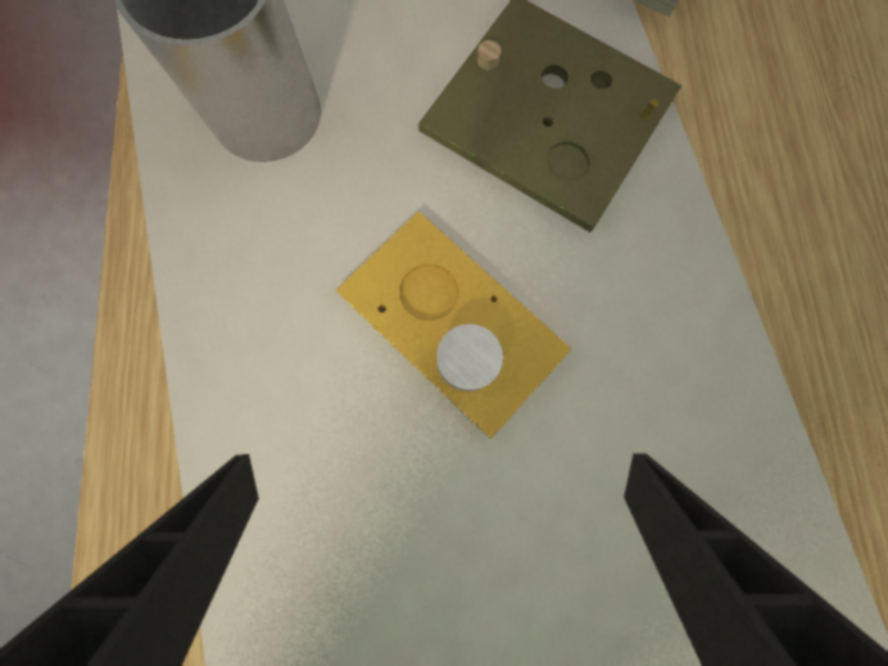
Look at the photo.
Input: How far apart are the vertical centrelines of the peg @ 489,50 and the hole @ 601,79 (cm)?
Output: 7.8
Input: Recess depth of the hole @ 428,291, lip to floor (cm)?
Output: 0.5
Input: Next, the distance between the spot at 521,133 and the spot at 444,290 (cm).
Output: 11.6
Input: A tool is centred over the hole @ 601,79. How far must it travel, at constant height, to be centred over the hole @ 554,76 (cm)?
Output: 3.2
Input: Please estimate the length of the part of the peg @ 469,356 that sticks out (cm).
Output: 1.9
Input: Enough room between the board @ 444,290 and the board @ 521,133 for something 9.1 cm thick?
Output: No
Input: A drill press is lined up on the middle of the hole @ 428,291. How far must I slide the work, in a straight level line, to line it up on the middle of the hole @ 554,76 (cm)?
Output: 17.3
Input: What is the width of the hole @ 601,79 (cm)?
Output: 1.5
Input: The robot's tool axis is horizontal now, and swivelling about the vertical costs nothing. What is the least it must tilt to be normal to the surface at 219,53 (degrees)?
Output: 0
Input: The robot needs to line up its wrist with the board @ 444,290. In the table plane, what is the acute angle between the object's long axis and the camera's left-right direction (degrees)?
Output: 44
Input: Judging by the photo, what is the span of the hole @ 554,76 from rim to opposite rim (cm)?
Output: 1.8
